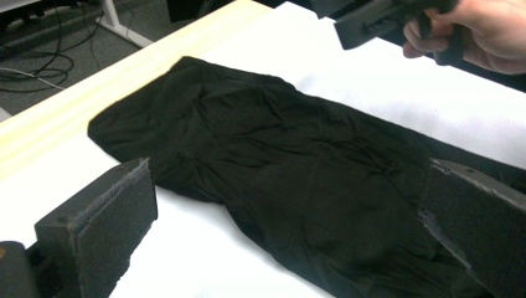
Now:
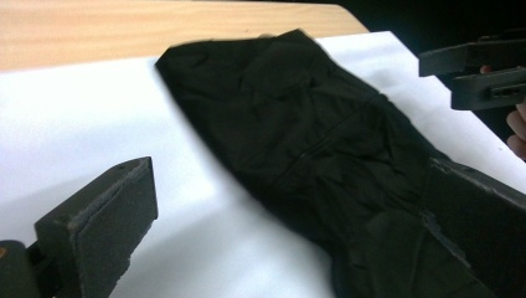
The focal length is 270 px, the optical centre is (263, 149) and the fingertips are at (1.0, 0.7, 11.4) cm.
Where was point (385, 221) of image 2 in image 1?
[274, 169]
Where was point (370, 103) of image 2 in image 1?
[248, 88]
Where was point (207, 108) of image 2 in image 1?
[127, 149]
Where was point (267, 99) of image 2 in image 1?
[172, 122]
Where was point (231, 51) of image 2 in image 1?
[134, 101]
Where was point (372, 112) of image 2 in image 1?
[252, 93]
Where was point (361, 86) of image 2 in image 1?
[243, 76]
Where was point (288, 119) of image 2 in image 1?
[186, 130]
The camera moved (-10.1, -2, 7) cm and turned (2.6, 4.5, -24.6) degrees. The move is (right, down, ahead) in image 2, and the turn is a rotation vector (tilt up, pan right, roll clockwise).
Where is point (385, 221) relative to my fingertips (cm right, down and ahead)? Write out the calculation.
Match in image 1: (274, 169)
Lens distortion: small
Without the rotation = (274, 169) rotated by (-2.6, -4.5, 24.6) degrees = (241, 179)
Parallax in x = 241 − 385 = -144 px
Pixels from centre = 241 − 263 = -22 px
Depth = (focal length × move right − pixels from centre × move ahead) ÷ parallax = (270 × (-10.1) − (-22) × 7) ÷ (-144) = (-2727 − (-154)) ÷ (-144) = -2573 ÷ (-144) = 17.9 cm
Right of the camera = (x − centre x) × depth ÷ focal length = (385 − 263) × 17.9 ÷ 270 = 8.1 cm
Down from the camera = (y − centre y) × depth ÷ focal length = (221 − 149) × 17.9 ÷ 270 = 4.8 cm
From the fingertips = (right, down, depth) − fingertips = (8.1, 4.8, 17.9) − (1.0, 0.7, 11.4) = (7.1, 4.1, 6.5) cm
If I closed now, would that point be between the fingertips? no
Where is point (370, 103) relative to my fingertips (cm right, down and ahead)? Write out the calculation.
Match in image 1: (248, 88)
Lens distortion: small
Without the rotation = (248, 88) rotated by (-2.6, -4.5, 24.6) degrees = (252, 95)
Parallax in x = 252 − 370 = -118 px
Pixels from centre = 252 − 263 = -11 px
Depth = (focal length × move right − pixels from centre × move ahead) ÷ parallax = (270 × (-10.1) − (-11) × 7) ÷ (-118) = (-2727 − (-77)) ÷ (-118) = -2650 ÷ (-118) = 22.5 cm
Right of the camera = (x − centre x) × depth ÷ focal length = (370 − 263) × 22.5 ÷ 270 = 8.9 cm
Down from the camera = (y − centre y) × depth ÷ focal length = (103 − 149) × 22.5 ÷ 270 = -3.8 cm
From the fingertips = (right, down, depth) − fingertips = (8.9, -3.8, 22.5) − (1.0, 0.7, 11.4) = (7.9, -4.5, 11.1) cm
If I closed now, would that point be between the fingertips? no
